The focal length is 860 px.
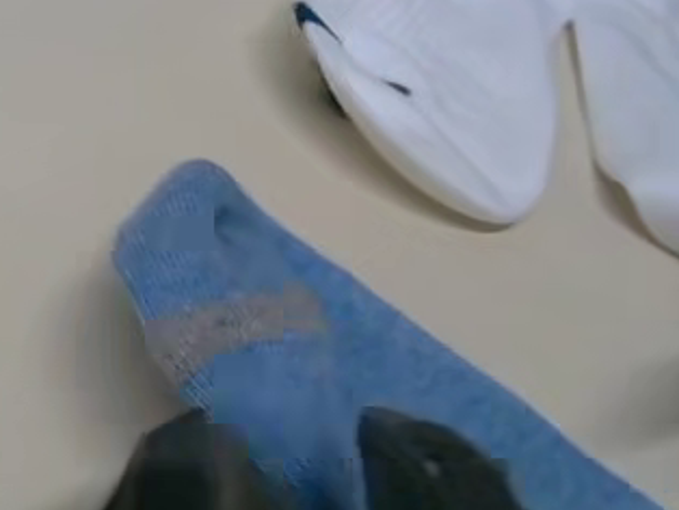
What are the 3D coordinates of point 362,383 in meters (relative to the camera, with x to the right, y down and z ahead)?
(0.003, 0.021, 0.139)

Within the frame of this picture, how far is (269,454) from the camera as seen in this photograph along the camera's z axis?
0.104 meters

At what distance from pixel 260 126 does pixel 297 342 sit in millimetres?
100

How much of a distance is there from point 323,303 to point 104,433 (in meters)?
0.041

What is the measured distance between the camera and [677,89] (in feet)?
1.079

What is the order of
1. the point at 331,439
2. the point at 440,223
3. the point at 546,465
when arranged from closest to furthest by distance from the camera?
1. the point at 331,439
2. the point at 546,465
3. the point at 440,223

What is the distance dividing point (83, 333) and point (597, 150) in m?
0.184

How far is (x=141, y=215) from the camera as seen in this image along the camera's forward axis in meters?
0.131

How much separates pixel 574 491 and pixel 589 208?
11.7 centimetres

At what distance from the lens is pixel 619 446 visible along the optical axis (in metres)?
0.182

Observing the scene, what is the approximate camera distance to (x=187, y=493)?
0.241 feet

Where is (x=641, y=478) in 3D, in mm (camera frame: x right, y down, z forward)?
(60, 45, 178)

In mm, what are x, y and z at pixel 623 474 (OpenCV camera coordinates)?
(56, 44, 177)

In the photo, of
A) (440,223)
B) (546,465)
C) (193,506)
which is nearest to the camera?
(193,506)

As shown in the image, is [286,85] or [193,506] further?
[286,85]

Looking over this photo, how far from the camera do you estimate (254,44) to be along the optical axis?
9.20 inches

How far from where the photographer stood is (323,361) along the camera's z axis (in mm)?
122

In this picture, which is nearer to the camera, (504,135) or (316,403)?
(316,403)

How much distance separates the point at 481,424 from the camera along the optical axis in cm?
14.8

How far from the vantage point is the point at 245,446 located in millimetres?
105

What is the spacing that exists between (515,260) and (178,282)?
0.117m

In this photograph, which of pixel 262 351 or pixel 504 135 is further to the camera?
pixel 504 135

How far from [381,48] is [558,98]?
0.245 ft
